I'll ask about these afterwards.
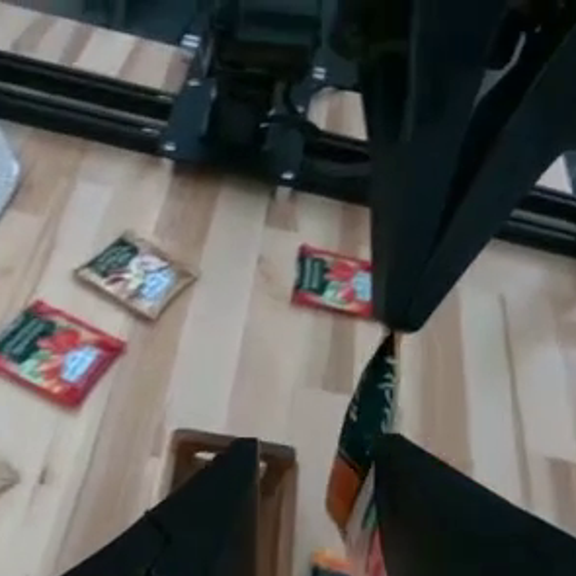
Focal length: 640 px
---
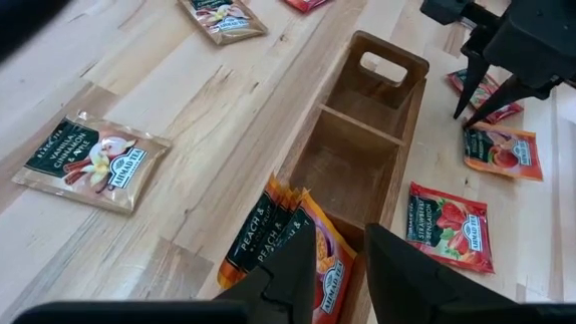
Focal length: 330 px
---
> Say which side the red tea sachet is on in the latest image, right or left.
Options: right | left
right
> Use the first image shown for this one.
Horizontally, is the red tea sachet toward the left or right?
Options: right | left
left
